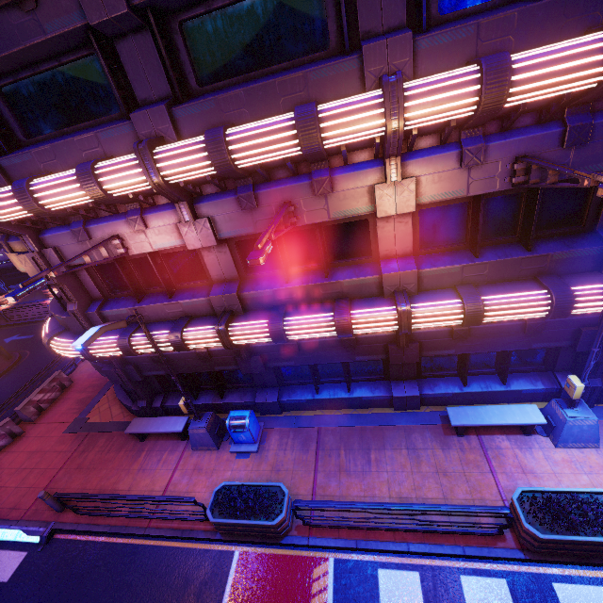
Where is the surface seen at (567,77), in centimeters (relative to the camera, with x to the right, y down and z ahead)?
(426, -358, 482)

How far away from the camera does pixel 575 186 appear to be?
4.62 m

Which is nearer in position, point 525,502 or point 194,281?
point 525,502

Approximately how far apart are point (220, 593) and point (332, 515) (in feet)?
10.8

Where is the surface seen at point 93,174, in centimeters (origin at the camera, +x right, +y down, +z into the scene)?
(-456, -278, 661)

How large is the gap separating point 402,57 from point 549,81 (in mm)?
2424

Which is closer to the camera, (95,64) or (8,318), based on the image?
(95,64)

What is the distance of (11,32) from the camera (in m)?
6.14

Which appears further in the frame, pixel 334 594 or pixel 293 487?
pixel 293 487

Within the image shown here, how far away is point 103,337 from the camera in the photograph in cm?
976

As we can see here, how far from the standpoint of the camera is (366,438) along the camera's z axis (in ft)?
32.7

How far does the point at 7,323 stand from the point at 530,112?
36064mm

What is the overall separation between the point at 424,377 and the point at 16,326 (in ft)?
104

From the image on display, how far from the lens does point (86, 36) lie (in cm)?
627

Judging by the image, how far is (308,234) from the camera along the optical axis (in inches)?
331

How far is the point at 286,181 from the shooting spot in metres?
7.10

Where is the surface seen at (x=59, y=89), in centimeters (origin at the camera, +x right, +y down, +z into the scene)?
(-579, -509, 722)

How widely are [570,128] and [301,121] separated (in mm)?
5133

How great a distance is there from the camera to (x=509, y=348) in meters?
8.75

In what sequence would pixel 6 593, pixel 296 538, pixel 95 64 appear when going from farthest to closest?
pixel 6 593 → pixel 296 538 → pixel 95 64

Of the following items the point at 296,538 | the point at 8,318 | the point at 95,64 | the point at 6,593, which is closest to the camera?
the point at 95,64

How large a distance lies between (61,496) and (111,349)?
181 inches

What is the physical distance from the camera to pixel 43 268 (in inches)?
351
